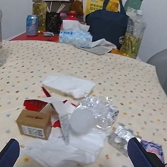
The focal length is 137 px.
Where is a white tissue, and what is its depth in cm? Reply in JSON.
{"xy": [69, 86], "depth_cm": 27.5}
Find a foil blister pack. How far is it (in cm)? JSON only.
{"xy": [124, 136], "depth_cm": 18.5}
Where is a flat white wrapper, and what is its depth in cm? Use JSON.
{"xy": [66, 152], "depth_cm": 18.2}
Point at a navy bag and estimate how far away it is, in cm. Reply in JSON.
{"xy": [106, 21], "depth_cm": 55.5}
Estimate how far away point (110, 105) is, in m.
0.248
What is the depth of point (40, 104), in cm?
20.1
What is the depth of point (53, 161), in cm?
17.1
